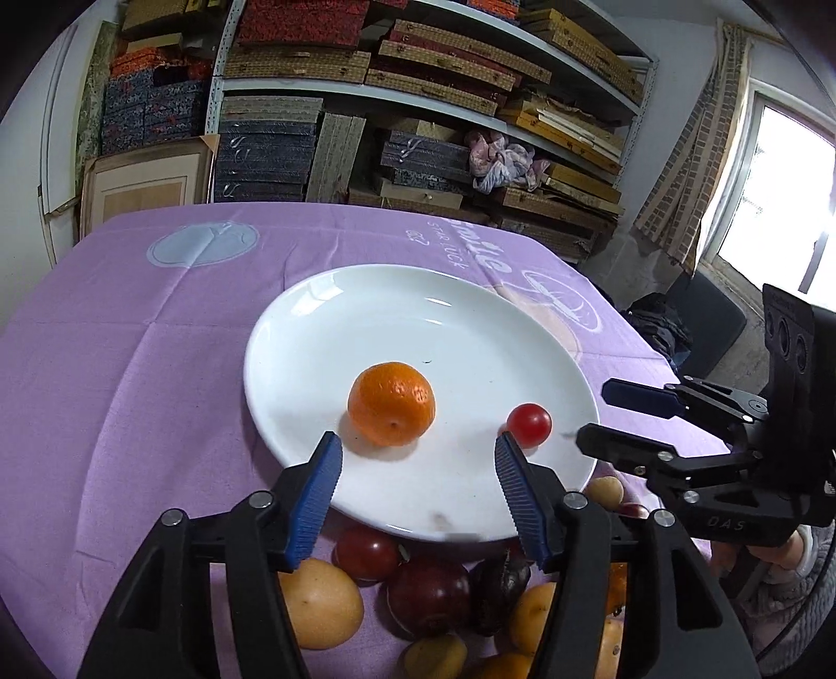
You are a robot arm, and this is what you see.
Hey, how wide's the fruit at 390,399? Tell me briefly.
Width-wise, the fruit at 390,399 comes in at 0.047 meters.

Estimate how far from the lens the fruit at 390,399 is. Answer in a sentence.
Seen from the camera, the fruit at 390,399 lies at a depth of 0.162 meters.

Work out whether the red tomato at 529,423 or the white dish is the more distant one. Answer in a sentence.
Seen from the camera, of the red tomato at 529,423 and the white dish the further one is the white dish.

